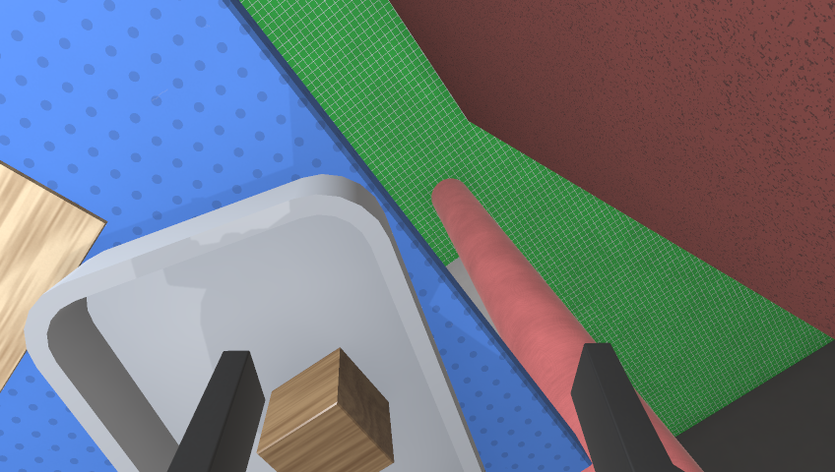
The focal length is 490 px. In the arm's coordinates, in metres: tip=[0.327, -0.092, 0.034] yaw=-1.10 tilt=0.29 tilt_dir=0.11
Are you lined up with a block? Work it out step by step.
Block: at (327, 421)
Going straight down, the gripper lands at: (398, 272)
Error right in the image ~ -0.030 m
Error up in the image ~ -0.057 m
Image right, in the arm's axes = (cos(yaw), sin(yaw)) = (cos(-1.10), sin(-1.10)) = (0.454, -0.891)
Image up, in the arm's axes = (-sin(yaw), cos(yaw)) = (0.891, 0.454)
Move = error right * image right + error up * image up = -0.030 * (0.454, -0.891) + (-0.057) * (0.891, 0.454) = (-0.064, 0.001) m
Goal = tip + move = (0.327, -0.092) + (-0.064, 0.001) = (0.263, -0.091) m
Length of the move = sqrt((-0.064)**2 + 0.001**2) = 0.064 m
Lined up (within 0.02 m)? 0.064 >= 0.02, so no
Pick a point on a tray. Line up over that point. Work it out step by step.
Tray: at (256, 304)
Going straight down, the gripper lands at: (398, 272)
Error right in the image ~ -0.061 m
Error up in the image ~ -0.024 m
Image right, in the arm's axes = (cos(yaw), sin(yaw)) = (cos(-1.10), sin(-1.10)) = (0.454, -0.891)
Image up, in the arm's axes = (-sin(yaw), cos(yaw)) = (0.891, 0.454)
Move = error right * image right + error up * image up = -0.061 * (0.454, -0.891) + (-0.024) * (0.891, 0.454) = (-0.049, 0.043) m
Goal = tip + move = (0.327, -0.092) + (-0.049, 0.043) = (0.278, -0.049) m
Length of the move = sqrt((-0.049)**2 + 0.043**2) = 0.065 m
Lined up already (within 0.02 m)? 0.065 >= 0.02, so no
